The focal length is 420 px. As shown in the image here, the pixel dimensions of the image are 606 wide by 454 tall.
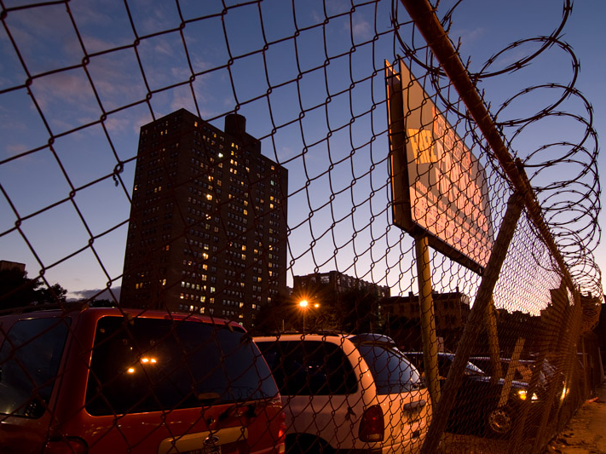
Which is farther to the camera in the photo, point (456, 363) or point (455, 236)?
point (455, 236)

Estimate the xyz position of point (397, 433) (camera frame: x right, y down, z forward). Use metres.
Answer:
(0.95, 2.08, 4.25)

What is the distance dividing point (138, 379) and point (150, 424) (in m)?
0.26

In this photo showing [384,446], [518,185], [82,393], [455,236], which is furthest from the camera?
[455,236]

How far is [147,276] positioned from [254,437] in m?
1.57

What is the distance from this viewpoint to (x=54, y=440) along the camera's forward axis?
207 centimetres

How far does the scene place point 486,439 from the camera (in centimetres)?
443

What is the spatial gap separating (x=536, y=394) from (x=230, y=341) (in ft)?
21.3

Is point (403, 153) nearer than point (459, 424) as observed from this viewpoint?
Yes

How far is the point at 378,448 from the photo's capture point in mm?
4003

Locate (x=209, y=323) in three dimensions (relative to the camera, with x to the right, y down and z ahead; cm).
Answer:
(-64, 66, 292)

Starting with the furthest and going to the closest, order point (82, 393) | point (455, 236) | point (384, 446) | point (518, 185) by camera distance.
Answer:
point (455, 236), point (384, 446), point (518, 185), point (82, 393)

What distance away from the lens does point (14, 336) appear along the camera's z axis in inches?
107

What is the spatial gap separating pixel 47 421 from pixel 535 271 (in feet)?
17.8

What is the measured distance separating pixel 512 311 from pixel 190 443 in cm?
370

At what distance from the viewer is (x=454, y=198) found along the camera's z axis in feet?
17.2

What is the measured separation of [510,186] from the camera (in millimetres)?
3249

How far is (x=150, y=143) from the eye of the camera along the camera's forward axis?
6.03 feet

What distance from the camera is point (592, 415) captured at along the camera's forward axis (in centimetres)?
949

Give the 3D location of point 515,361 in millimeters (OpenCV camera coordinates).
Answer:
(2081, 1319, 4097)

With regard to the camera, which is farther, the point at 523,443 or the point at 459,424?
the point at 459,424

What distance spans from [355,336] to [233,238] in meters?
3.11

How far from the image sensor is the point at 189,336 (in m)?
2.87
